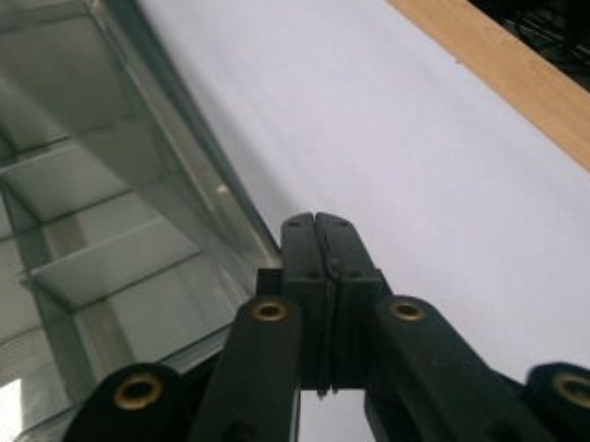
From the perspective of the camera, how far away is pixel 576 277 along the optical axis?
20.9 centimetres

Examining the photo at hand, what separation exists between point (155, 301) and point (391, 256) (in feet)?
0.374

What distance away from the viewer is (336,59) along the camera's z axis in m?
0.273

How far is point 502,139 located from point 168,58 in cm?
21.6

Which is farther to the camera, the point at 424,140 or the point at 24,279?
the point at 424,140

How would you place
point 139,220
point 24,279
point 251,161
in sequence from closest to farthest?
1. point 24,279
2. point 139,220
3. point 251,161

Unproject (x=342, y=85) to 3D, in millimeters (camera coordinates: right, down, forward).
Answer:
(30, -88, 260)

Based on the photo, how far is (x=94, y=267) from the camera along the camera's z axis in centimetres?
15.0

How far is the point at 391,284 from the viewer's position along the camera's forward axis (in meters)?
0.194

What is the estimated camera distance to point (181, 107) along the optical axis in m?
0.231

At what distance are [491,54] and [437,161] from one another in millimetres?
153

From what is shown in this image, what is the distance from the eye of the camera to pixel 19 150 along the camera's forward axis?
20.0 centimetres

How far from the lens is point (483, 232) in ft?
0.707

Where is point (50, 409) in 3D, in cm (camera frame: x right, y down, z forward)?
(-9.2, 7.1, 14.6)

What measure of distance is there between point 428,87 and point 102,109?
202 mm

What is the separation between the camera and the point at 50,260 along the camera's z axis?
17.5 cm

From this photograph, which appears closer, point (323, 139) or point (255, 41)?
point (323, 139)
